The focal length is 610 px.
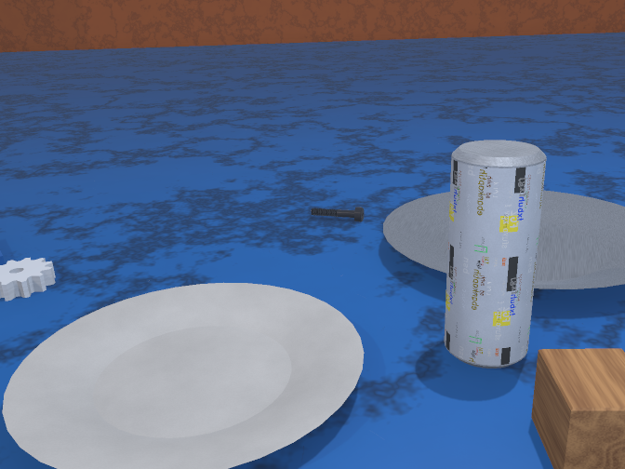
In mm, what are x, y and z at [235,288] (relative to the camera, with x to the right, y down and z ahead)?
(-58, 41, 463)

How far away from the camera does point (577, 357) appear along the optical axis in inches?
11.93

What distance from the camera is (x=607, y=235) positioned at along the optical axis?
551mm

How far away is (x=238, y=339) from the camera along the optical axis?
1.363ft

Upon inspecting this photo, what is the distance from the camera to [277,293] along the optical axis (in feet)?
1.49

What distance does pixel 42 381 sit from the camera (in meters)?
0.36

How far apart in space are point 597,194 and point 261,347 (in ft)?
1.57

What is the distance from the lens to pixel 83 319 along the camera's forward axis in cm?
42.6

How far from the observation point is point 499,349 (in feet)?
1.20

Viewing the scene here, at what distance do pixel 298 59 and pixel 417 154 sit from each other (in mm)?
1781

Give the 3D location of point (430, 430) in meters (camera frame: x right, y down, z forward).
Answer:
(0.063, 0.105, 0.324)

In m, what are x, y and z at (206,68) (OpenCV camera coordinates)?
(-0.401, -0.626, 2.308)

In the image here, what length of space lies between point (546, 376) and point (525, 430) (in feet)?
0.13

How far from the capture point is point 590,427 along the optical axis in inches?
10.57

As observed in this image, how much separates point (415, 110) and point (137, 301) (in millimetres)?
942

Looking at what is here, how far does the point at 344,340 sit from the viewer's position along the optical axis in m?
0.39

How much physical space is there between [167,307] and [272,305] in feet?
0.25
